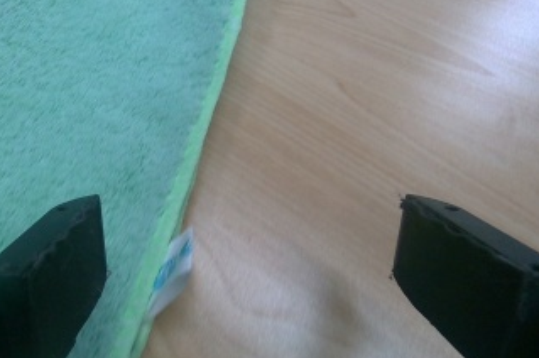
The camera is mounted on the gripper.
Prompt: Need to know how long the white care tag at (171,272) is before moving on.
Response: Approx. 3.2 cm

